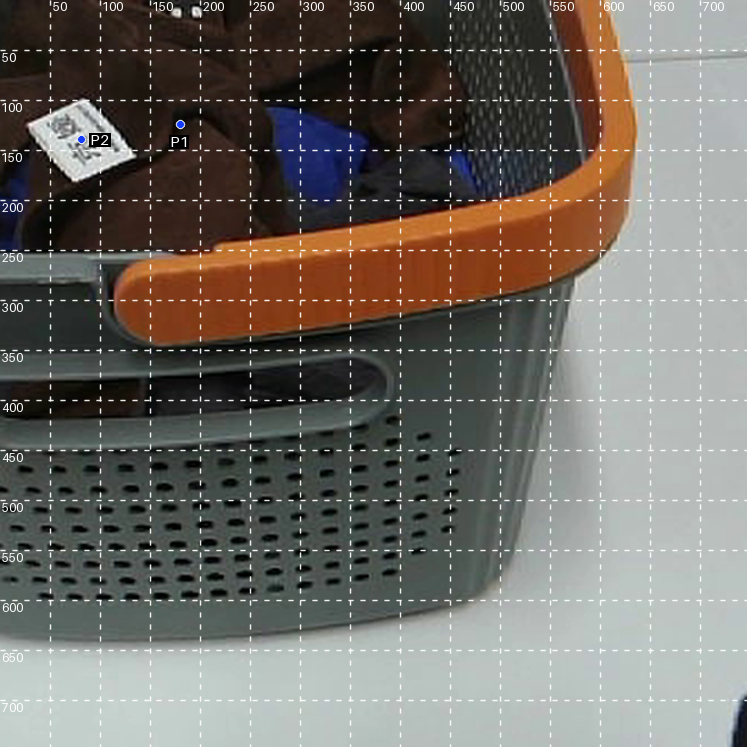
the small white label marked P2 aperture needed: 28 millimetres.
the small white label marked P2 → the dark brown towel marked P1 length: 43 millimetres.
